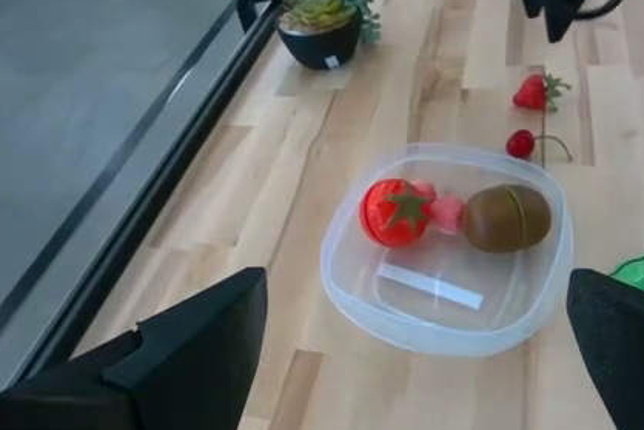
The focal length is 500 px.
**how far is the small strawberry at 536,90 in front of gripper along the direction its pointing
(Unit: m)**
0.406 m

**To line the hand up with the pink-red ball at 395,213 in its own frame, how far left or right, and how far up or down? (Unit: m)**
right 0.005 m, down 0.082 m

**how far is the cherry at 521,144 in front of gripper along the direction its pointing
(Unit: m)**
0.350 m

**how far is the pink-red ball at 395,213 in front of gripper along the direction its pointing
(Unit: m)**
0.258 m

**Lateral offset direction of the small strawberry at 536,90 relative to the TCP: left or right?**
right

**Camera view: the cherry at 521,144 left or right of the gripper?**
right

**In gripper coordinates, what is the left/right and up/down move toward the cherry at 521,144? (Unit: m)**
right 0.123 m, down 0.050 m

